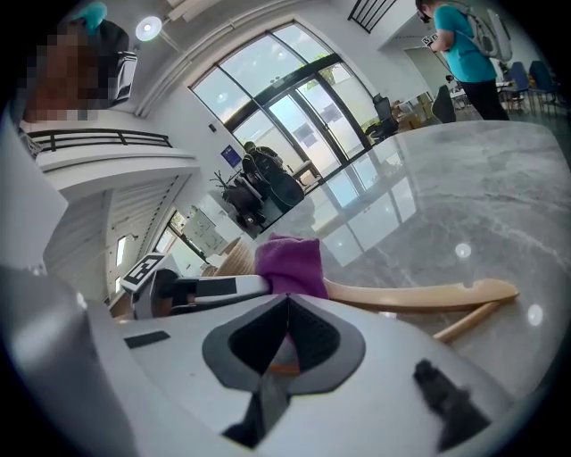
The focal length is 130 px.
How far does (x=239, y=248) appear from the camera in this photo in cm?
32.9

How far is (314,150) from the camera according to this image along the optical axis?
3.05 metres

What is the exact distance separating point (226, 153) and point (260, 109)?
1.38m

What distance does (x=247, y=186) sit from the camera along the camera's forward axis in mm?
2619

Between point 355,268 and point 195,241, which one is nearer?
point 355,268

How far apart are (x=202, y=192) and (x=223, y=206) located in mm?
872

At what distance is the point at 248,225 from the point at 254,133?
7.431 feet

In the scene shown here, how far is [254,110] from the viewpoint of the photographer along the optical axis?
8.449ft

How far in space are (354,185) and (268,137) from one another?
333.8cm

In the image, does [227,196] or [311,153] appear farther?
[311,153]

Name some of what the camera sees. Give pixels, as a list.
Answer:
- hanger (419, 295)

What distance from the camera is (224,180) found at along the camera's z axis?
9.639 ft

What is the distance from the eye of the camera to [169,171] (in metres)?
2.00

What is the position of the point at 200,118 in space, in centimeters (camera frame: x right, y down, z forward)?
(-209.4, -266.2, 233.5)

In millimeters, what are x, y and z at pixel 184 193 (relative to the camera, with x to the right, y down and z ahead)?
(-2748, -966, 2999)

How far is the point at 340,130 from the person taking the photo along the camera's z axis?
2.83 m

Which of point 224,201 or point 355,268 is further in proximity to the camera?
point 224,201

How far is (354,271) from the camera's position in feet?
0.57
